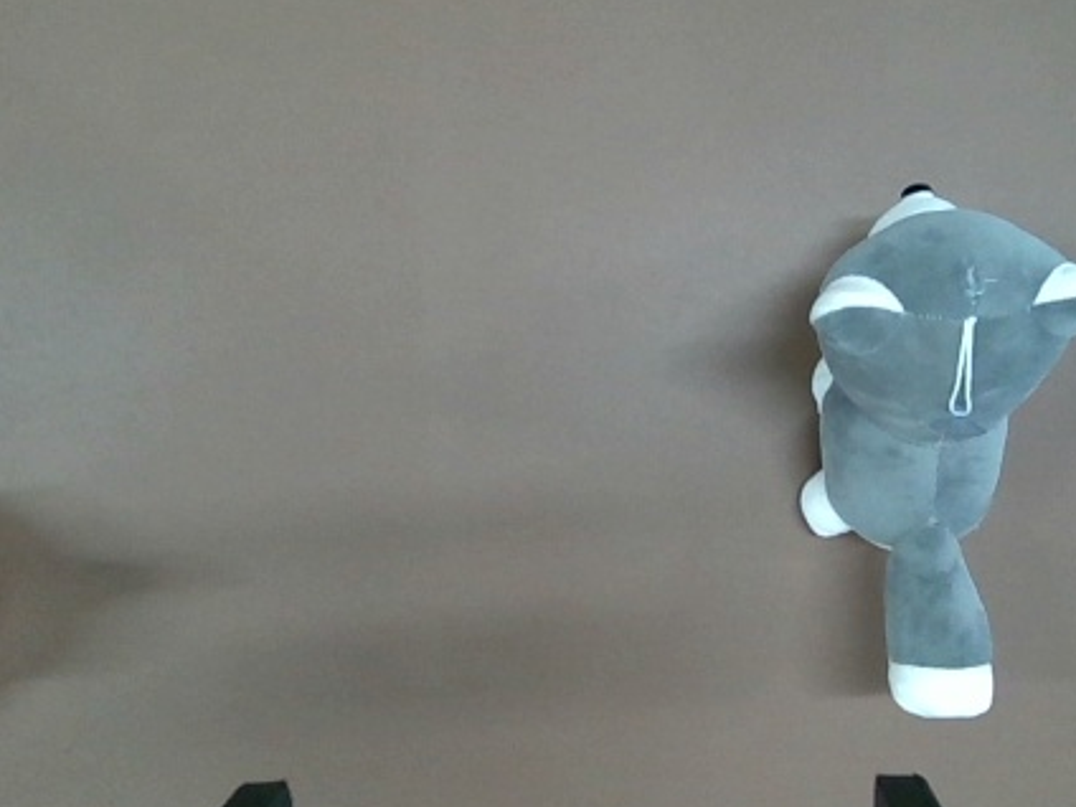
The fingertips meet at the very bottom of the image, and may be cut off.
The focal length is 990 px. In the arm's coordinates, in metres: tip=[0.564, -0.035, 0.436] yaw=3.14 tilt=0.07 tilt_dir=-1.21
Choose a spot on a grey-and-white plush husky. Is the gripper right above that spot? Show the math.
Grey-and-white plush husky: pixel (942, 435)
Going straight down, the gripper lands at: (646, 498)
Offset right in the picture ≈ 0.148 m
Offset up in the picture ≈ 0.042 m
Picture right, in the arm's axes = (cos(yaw), sin(yaw)) = (cos(3.14), sin(3.14)) = (-1.000, 0.002)
Picture up, in the arm's axes = (-sin(yaw), cos(yaw)) = (-0.002, -1.000)
Move = offset right · picture right + offset up · picture up = 0.148 · (-1.000, 0.002) + 0.042 · (-0.002, -1.000) = (-0.148, -0.042) m
Target = tip + move = (0.564, -0.035) + (-0.148, -0.042) = (0.416, -0.077) m
Length of the move = √((-0.148)² + (-0.042)²) = 0.154 m
Lined up (within 0.02 m)? 0.154 ≥ 0.02, so no
